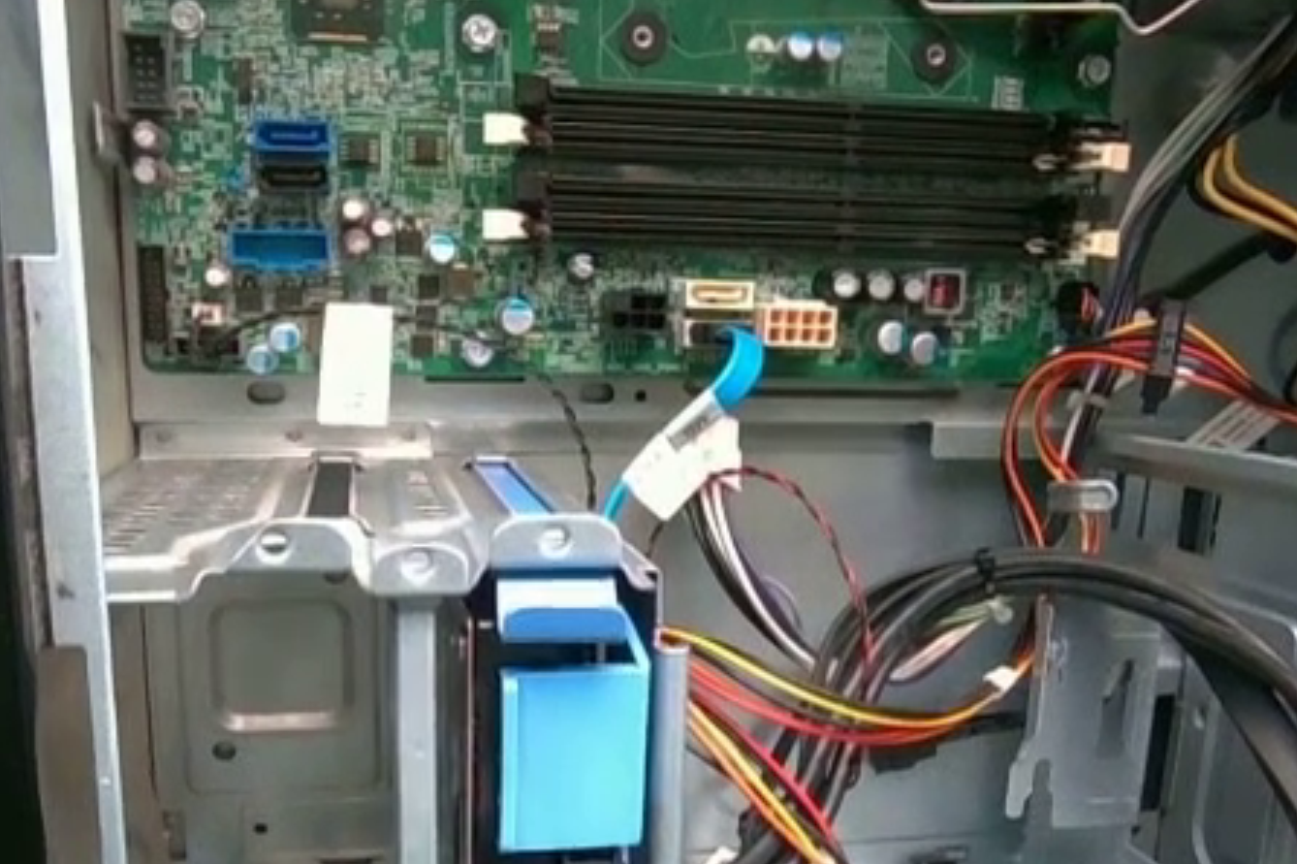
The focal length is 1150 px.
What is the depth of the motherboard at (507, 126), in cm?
27.5
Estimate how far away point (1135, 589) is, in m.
0.257
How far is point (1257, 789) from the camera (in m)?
0.310
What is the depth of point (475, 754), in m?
0.161
